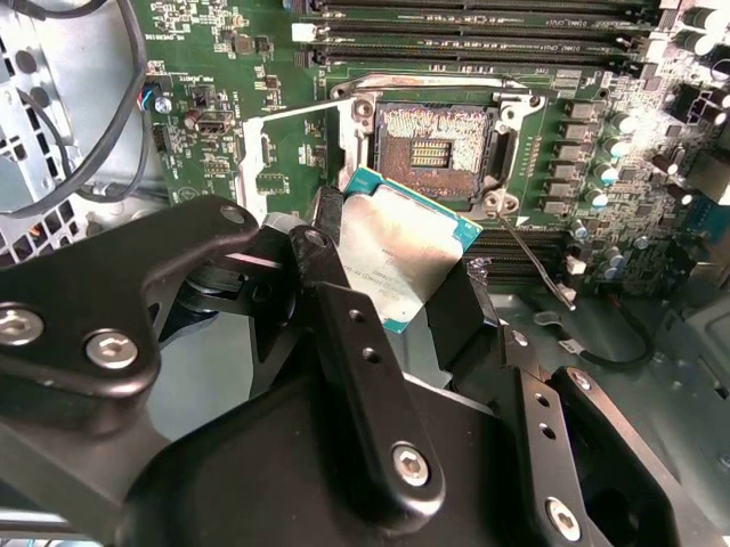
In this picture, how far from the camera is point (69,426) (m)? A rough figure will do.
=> Roughly 0.06 m from the viewpoint.
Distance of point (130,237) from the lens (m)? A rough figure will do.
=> I'd estimate 0.08 m.
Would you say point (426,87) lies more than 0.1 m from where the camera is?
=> yes
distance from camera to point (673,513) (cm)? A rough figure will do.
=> Around 8 cm.
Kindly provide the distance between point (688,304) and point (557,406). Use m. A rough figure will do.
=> Around 0.21 m, point to point.
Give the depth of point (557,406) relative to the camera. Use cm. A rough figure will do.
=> It's about 9 cm away.
